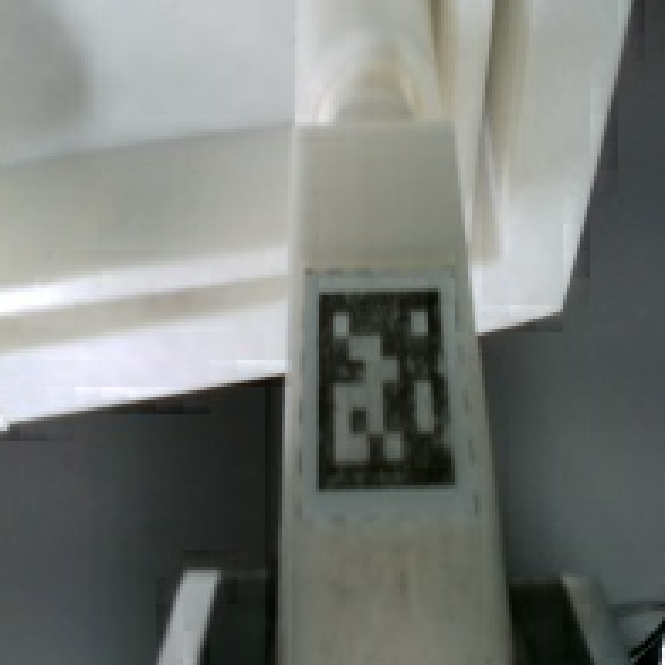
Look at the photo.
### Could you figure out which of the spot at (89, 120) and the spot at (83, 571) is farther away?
The spot at (83, 571), it's more distant.

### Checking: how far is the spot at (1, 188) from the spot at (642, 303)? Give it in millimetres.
Around 224 millimetres, point to point.

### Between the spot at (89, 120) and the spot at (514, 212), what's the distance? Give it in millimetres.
That's roughly 120 millimetres.

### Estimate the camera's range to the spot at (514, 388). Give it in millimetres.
Maybe 232 millimetres.

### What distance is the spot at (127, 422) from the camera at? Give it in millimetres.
Around 234 millimetres.

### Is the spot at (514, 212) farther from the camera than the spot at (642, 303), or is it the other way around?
Farther: the spot at (642, 303)

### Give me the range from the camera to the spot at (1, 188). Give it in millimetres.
Close to 163 millimetres.

